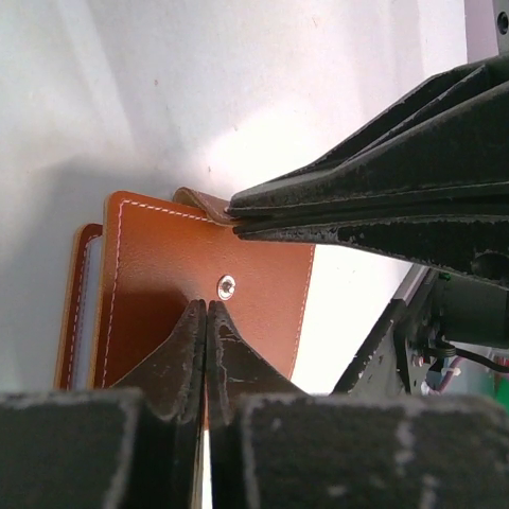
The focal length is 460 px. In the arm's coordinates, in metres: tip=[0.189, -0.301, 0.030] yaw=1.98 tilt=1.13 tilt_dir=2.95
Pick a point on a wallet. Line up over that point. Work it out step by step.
Wallet: at (163, 257)
Going straight down, the gripper lands at: (151, 304)
Error right in the image: about -0.017 m (measured parallel to the ground, though from here the point appears right of the landing spot)
Error up in the image: about 0.018 m
Image right, in the arm's axes = (cos(yaw), sin(yaw)) = (cos(1.98), sin(1.98)) = (-0.398, 0.917)
Image up, in the arm's axes = (-sin(yaw), cos(yaw)) = (-0.917, -0.398)
Move = error right * image right + error up * image up = -0.017 * (-0.398, 0.917) + 0.018 * (-0.917, -0.398) = (-0.010, -0.023) m
New position = tip + move = (0.189, -0.301) + (-0.010, -0.023) = (0.179, -0.324) m
Distance to move = sqrt((-0.010)^2 + (-0.023)^2) = 0.025 m
Lined up before the move (within 0.02 m)? 0.025 >= 0.02, so no
